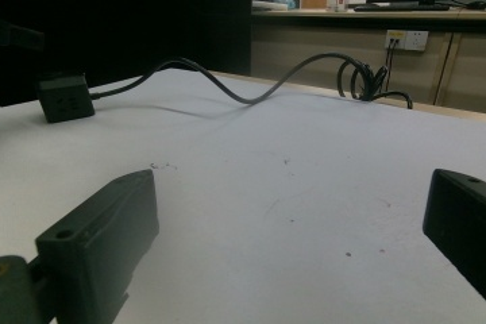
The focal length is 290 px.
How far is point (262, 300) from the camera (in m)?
0.157
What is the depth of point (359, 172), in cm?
26.7
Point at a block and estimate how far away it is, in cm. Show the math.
Pixel: (62, 97)
Opposite edges: (60, 75), (68, 118)
Apparent size = sqrt((68 - 60)^2 + (118 - 75)^2) = 44 px
Real size ≈ 5.7 cm
Distance from the camera = focal length * real size / apparent size = 290 * 5.7 / 44 = 37.6 cm
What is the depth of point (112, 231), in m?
0.065
